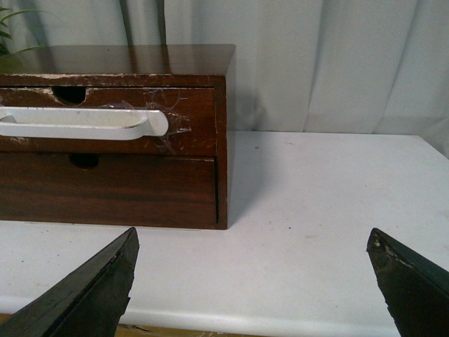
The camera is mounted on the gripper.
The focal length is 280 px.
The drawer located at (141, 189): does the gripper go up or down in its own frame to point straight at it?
For pointing at the drawer located at (141, 189), the required vertical shift in the end effector's frame is down.
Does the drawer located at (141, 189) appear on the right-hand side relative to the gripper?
No
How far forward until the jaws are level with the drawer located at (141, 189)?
Along where the gripper points, the separation between its tips and the drawer located at (141, 189) is 221 millimeters.
